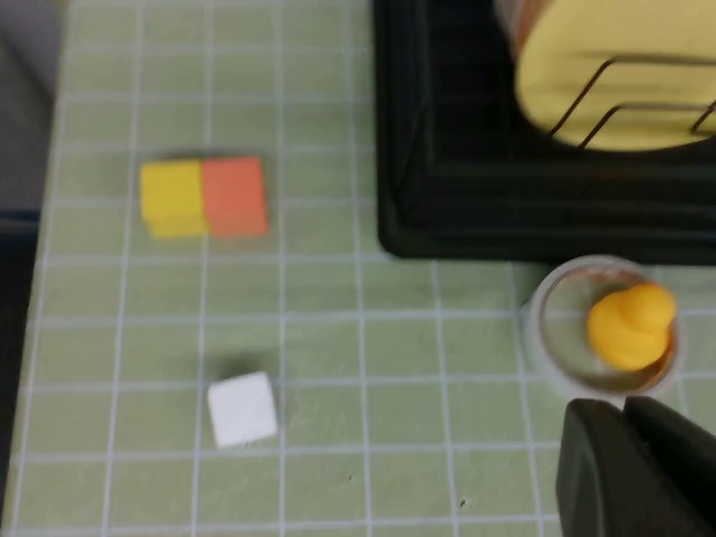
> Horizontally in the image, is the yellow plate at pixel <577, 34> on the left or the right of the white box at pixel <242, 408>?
right
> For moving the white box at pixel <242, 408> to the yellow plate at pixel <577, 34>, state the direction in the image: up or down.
up
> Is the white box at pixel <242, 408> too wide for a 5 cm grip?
No.
